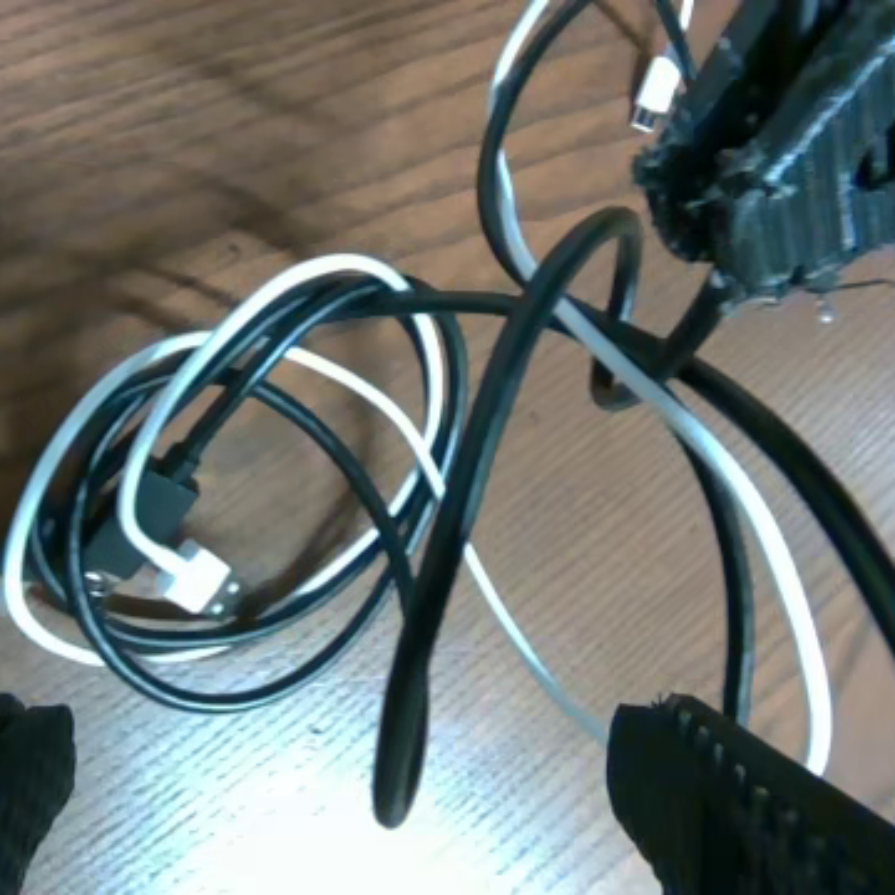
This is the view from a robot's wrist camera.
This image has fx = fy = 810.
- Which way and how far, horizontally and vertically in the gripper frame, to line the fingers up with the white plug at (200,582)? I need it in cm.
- 3.3 cm to the left, 4.1 cm down.
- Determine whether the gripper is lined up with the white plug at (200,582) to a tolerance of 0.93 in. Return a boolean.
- False
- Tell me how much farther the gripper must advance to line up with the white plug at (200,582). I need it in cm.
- About 8.8 cm.
